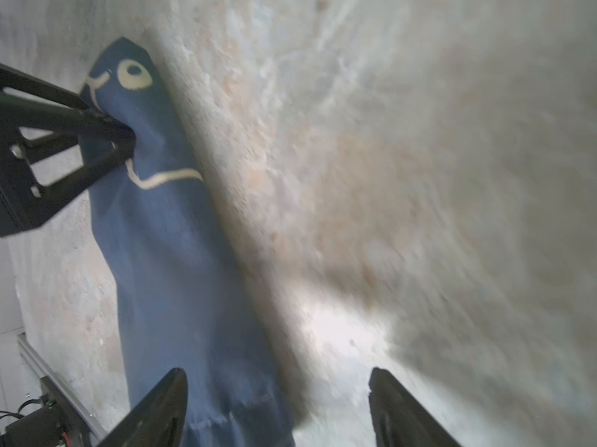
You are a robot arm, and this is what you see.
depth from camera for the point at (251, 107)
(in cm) 12.9 cm
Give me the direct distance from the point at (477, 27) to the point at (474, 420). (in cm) 12.4 cm
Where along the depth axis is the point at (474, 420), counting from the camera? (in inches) 3.7 in
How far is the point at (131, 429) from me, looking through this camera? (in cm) 6.0 cm
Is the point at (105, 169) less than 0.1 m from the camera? nope
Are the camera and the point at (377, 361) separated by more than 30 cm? nope
